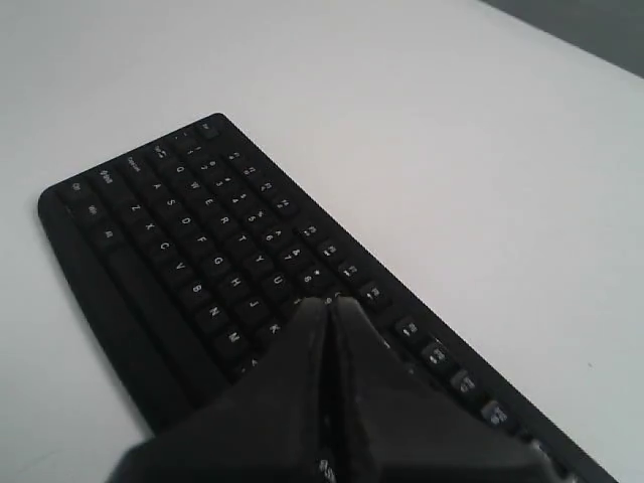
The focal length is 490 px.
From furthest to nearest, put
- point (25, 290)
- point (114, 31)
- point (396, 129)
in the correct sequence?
point (114, 31)
point (396, 129)
point (25, 290)

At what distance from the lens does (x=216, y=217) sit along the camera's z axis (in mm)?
305

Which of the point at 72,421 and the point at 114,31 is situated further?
the point at 114,31

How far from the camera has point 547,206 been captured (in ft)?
1.145

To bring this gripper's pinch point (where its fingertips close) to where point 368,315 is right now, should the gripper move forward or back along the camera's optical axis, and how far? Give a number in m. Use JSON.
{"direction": "forward", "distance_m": 0.146}

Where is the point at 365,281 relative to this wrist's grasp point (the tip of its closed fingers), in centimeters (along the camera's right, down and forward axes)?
(2.3, 0.0, 15.7)

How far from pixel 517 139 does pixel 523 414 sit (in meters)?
0.230

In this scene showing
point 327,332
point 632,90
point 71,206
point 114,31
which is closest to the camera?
point 327,332

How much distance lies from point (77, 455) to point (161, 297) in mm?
82

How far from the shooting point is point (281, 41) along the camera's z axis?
0.474 meters

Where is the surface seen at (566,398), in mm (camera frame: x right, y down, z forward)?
(127, 93, 261)

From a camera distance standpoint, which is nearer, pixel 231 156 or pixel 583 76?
pixel 231 156

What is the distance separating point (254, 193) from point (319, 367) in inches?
9.53

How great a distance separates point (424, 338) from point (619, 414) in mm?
107

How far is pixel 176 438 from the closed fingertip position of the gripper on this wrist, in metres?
0.064

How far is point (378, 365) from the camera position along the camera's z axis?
83 mm

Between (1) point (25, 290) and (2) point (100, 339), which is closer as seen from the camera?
(2) point (100, 339)

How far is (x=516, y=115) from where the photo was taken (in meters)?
0.415

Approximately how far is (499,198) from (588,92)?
0.558 feet

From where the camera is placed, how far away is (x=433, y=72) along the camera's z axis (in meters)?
0.450

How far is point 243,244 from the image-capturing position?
0.293 metres

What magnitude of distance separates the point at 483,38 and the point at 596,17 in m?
0.105

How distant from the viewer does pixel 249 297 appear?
0.890ft

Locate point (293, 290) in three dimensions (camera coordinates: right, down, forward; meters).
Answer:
(-0.016, 0.038, 0.274)

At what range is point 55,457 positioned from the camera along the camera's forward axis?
0.768 ft

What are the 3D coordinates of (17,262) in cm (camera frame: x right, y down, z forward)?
(-18.4, 2.5, 30.3)

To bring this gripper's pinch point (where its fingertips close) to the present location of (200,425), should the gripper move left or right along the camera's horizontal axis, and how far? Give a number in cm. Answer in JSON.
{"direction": "left", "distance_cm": 1.7}
